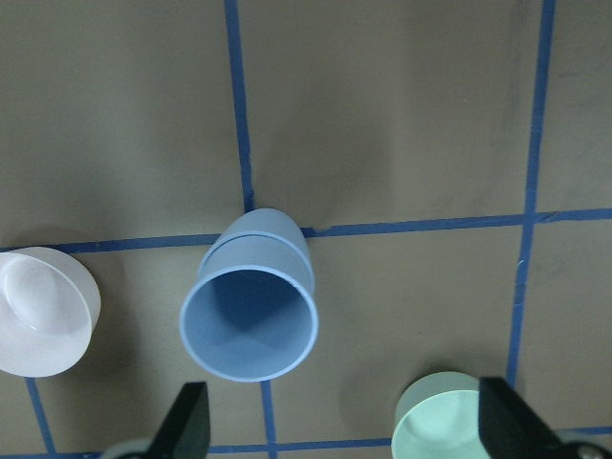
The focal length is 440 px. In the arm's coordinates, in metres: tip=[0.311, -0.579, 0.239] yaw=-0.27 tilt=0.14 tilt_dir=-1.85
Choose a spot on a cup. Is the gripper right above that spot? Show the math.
Cup: pixel (50, 295)
Spot straight below the gripper: (323, 231)
Offset right in the picture: about -0.254 m
Offset up in the picture: about -0.057 m
Picture right, in the arm's axes = (cos(yaw), sin(yaw)) = (cos(-0.27), sin(-0.27)) = (0.964, -0.267)
Picture up, in the arm's axes = (-sin(yaw), cos(yaw)) = (0.267, 0.964)
Move = offset right * picture right + offset up * picture up = -0.254 * (0.964, -0.267) + (-0.057) * (0.267, 0.964) = (-0.260, 0.013) m
New position = tip + move = (0.311, -0.579) + (-0.260, 0.013) = (0.051, -0.566) m
Length of the move = sqrt((-0.260)^2 + 0.013^2) = 0.260 m
Lined up (within 0.02 m)? 0.260 >= 0.02, so no
